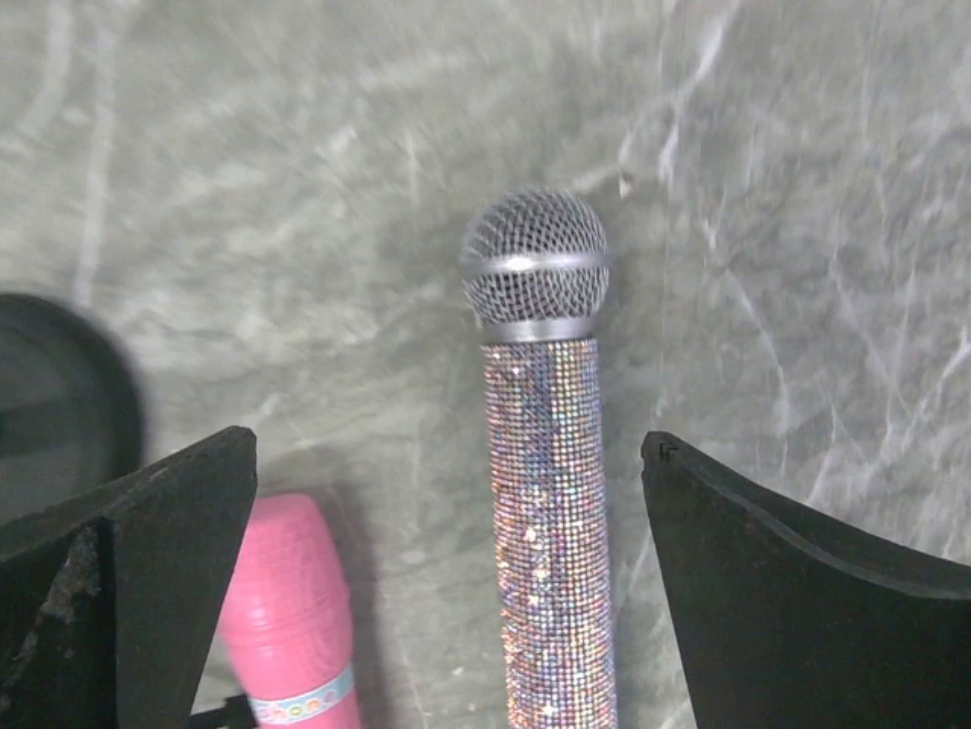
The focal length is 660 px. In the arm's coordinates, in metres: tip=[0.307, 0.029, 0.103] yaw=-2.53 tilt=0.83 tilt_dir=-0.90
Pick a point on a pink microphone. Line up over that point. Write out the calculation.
Pink microphone: pixel (279, 615)
Going straight down, the gripper lands at: (474, 398)
Offset right in the image ≈ -0.060 m
Offset up in the image ≈ -0.067 m
Image right, in the arm's axes = (cos(yaw), sin(yaw)) = (cos(-2.53), sin(-2.53)) = (-0.819, -0.574)
Image up, in the arm's axes = (-sin(yaw), cos(yaw)) = (0.574, -0.819)
Move = offset right · image right + offset up · image up = -0.060 · (-0.819, -0.574) + (-0.067) · (0.574, -0.819) = (0.011, 0.089) m
New position = tip + move = (0.307, 0.029) + (0.011, 0.089) = (0.318, 0.118) m
Distance to move = √(0.011² + 0.089²) = 0.090 m
Lined up before moving (within 0.02 m)? 0.090 ≥ 0.02, so no
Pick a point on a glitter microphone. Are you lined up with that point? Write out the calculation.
Glitter microphone: pixel (548, 517)
Going straight down, the gripper lands at: (474, 398)
Offset right in the image ≈ 0.027 m
Offset up in the image ≈ -0.035 m
Image right, in the arm's axes = (cos(yaw), sin(yaw)) = (cos(-2.53), sin(-2.53)) = (-0.819, -0.574)
Image up, in the arm's axes = (-sin(yaw), cos(yaw)) = (0.574, -0.819)
Move = offset right · image right + offset up · image up = 0.027 · (-0.819, -0.574) + (-0.035) · (0.574, -0.819) = (-0.042, 0.013) m
New position = tip + move = (0.307, 0.029) + (-0.042, 0.013) = (0.265, 0.042) m
Distance to move = √((-0.042)² + 0.013²) = 0.044 m
Lined up (within 0.02 m)? 0.044 ≥ 0.02, so no
